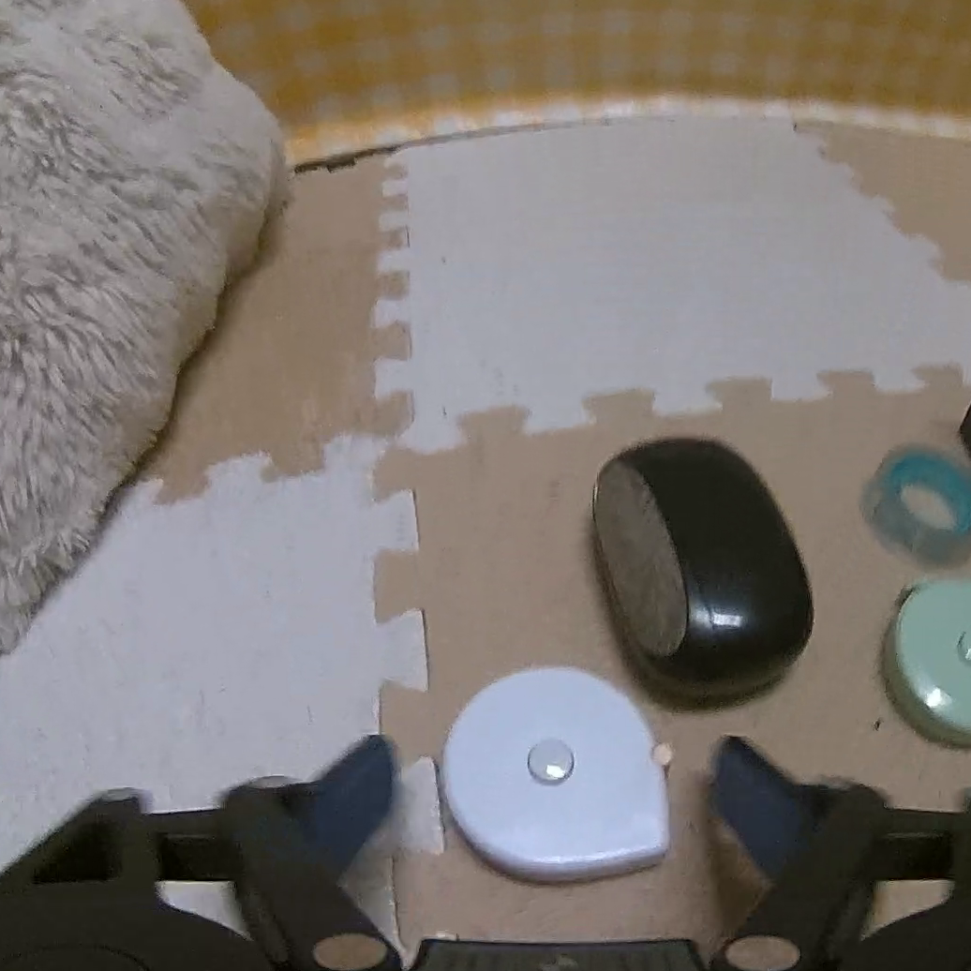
nearer item, the black mouse at column 700, row 564 vs the blue tape roll at column 934, row 471: The black mouse
the black mouse at column 700, row 564 width: 52 mm
dist the blue tape roll at column 934, row 471 to the black mouse at column 700, row 564: 110 mm
